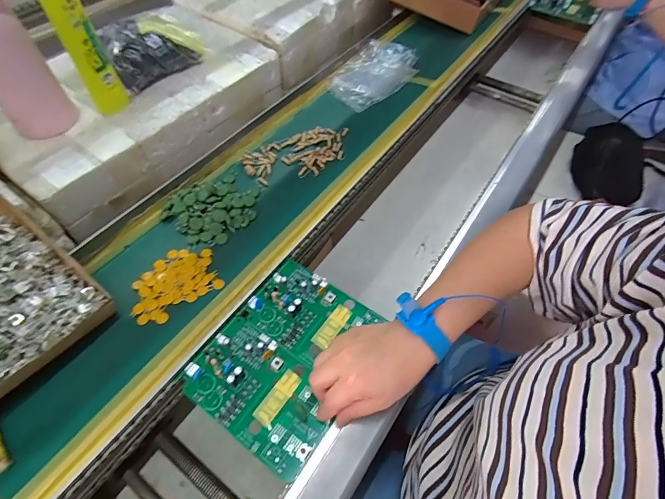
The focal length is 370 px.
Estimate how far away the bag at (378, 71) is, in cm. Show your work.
Edge pixels: (343, 102), (407, 47)
Actual size ≈ 16.2 cm
Apparent size = sqrt((407 - 343)^2 + (102 - 47)^2) = 84 px
Depth = focal length * actual size / apparent size = 370 * 16.2 / 84 = 71.4 cm
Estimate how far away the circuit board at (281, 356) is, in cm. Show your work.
Edge pixels: (338, 288), (237, 440)
Actual size ≈ 20.3 cm
Apparent size = sqrt((338 - 237)^2 + (440 - 288)^2) = 182 px
Depth = focal length * actual size / apparent size = 370 * 20.3 / 182 = 41.3 cm
